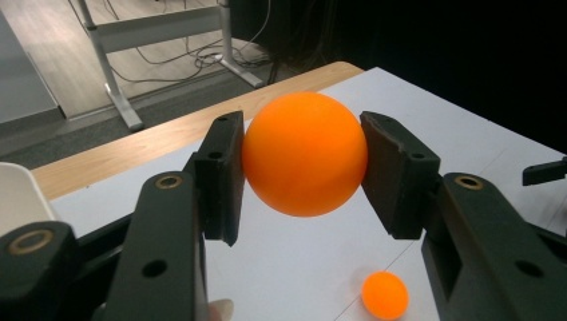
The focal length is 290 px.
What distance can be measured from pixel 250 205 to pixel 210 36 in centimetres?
257.8

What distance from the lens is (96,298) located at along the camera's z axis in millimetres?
64

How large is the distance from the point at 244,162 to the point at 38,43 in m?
3.076

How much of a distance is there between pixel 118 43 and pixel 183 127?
4.737 feet

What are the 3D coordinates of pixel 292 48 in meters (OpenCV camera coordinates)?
(0.058, -0.751, 1.943)

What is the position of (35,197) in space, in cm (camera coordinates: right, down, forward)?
(-16.3, 2.4, 18.9)

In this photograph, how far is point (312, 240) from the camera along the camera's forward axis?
32.5 centimetres

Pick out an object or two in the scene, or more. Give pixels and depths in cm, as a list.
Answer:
- loose ball [385,296]: 24.8 cm

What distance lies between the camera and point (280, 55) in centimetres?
219.2

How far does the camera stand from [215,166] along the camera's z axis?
0.079 m

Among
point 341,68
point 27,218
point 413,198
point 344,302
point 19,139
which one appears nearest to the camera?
point 413,198

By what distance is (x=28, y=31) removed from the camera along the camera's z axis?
2.464 m

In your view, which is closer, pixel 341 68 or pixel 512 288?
pixel 512 288

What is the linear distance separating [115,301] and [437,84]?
4.787 ft

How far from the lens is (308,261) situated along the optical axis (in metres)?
0.305

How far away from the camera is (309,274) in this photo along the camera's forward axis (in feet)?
0.965

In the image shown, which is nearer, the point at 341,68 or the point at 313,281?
the point at 313,281

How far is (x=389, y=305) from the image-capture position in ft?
0.807
